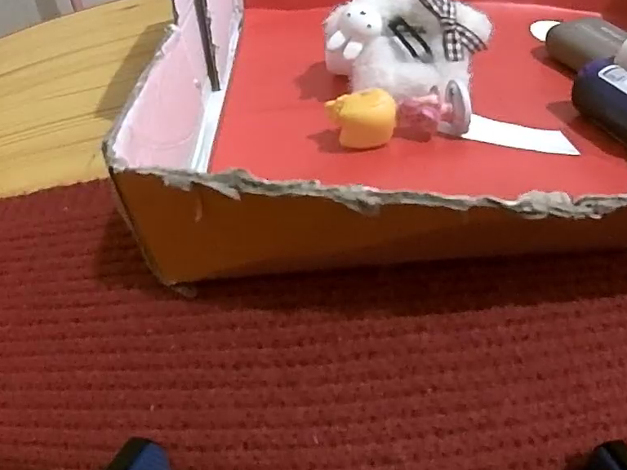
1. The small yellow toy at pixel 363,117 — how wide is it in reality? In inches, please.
0.8 in.
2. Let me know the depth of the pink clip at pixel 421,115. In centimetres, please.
16.3 cm.
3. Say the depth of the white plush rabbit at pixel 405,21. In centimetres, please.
17.2 cm.
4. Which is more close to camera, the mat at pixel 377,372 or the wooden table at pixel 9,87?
The mat.
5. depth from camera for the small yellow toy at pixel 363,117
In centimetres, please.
15.5 cm.
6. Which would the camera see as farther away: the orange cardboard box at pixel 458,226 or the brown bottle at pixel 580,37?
The brown bottle.
